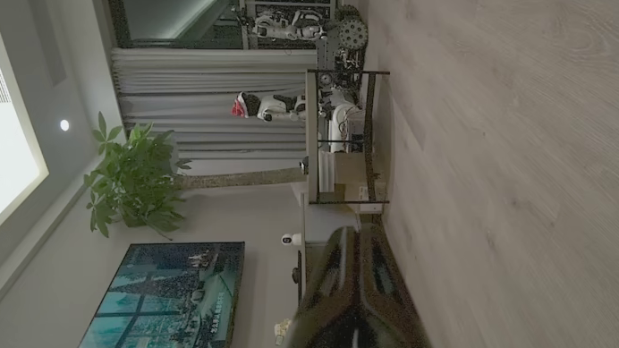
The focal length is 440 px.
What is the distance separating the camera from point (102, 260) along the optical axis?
3039 millimetres

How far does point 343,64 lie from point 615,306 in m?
2.887

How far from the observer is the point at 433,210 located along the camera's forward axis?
5.348ft

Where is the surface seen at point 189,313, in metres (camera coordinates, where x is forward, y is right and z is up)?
(2.531, -0.659, -0.773)

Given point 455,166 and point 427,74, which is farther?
point 427,74

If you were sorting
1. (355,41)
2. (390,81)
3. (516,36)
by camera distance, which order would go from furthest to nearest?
(355,41)
(390,81)
(516,36)

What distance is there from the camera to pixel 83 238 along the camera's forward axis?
3241mm

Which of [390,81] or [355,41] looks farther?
[355,41]

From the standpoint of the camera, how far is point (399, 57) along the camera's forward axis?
2.090 metres

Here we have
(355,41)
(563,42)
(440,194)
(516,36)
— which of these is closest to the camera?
(563,42)

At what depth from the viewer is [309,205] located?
8.456 ft

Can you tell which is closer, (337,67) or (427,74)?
(427,74)

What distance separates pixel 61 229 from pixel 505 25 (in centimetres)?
334.5

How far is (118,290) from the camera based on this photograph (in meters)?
2.735

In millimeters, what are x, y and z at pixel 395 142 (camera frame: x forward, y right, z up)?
(2223, 441, 159)

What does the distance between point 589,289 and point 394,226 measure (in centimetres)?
162.6

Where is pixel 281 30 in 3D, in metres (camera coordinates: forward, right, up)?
(3.205, -0.199, 1.032)

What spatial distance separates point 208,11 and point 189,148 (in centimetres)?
121.1

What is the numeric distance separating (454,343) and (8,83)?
338.6 cm

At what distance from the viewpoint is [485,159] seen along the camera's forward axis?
1.146 m

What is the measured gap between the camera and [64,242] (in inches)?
127.43

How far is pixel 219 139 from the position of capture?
3.989 m

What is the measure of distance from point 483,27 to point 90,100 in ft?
12.398
